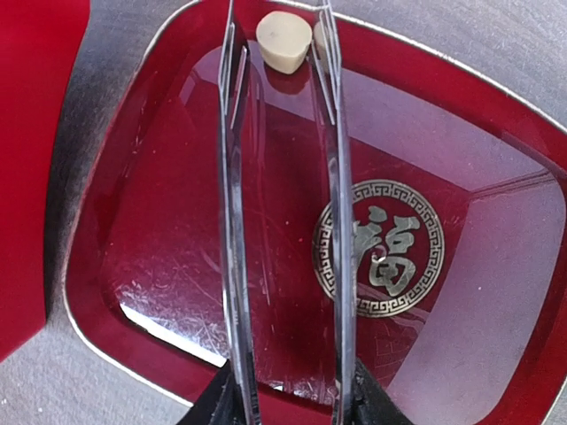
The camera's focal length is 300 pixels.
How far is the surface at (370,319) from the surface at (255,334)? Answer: 47mm
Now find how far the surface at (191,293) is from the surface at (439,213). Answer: 109mm
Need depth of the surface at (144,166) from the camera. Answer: 121mm
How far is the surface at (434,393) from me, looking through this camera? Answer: 109mm
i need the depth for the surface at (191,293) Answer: 118mm
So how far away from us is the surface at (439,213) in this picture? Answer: 114mm
